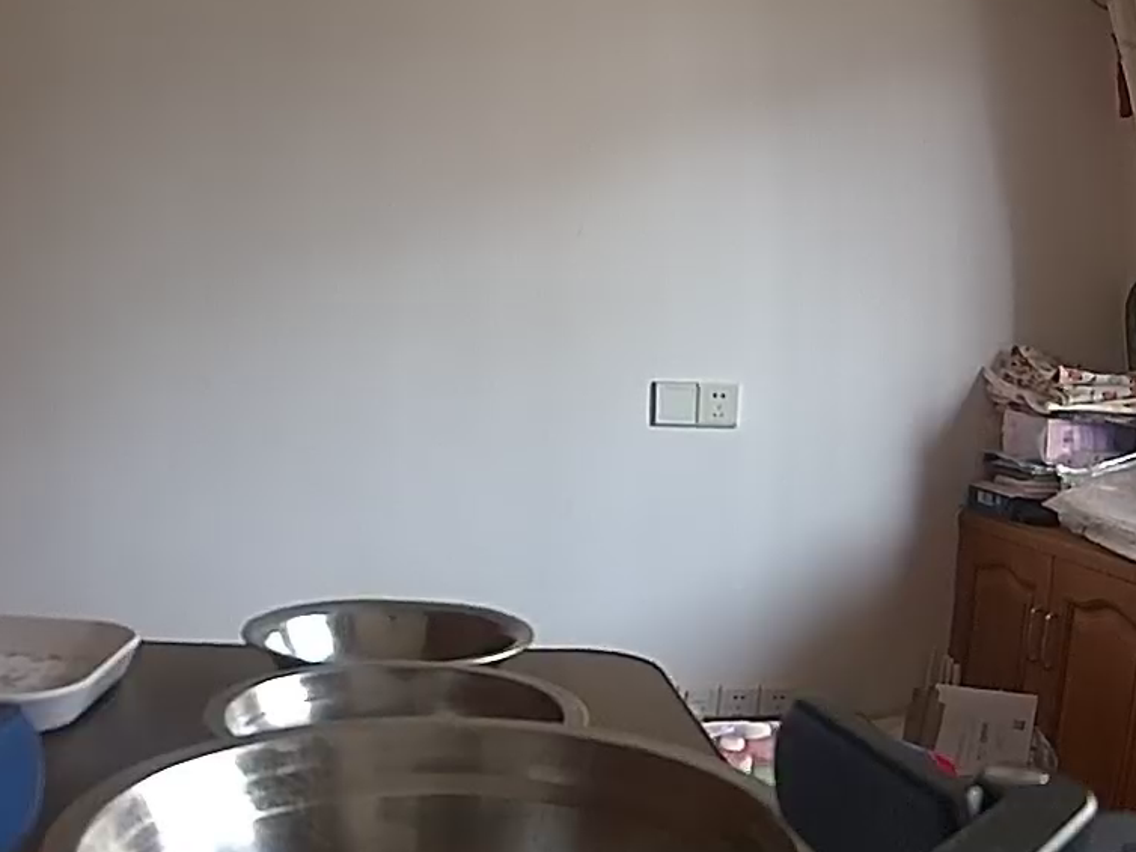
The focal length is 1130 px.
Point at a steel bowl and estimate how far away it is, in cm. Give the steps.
Position in the image: (311, 631)
Opposite edges: (241, 631), (532, 631)
Size in pixels = 532 - 241 = 291 px
Actual size ~ 12.8 cm
Distance = focal length * actual size / size in pixels = 1130 * 12.8 / 291 = 49.7 cm
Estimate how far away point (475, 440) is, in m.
1.954
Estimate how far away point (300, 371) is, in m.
1.955
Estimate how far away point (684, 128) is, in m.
1.909
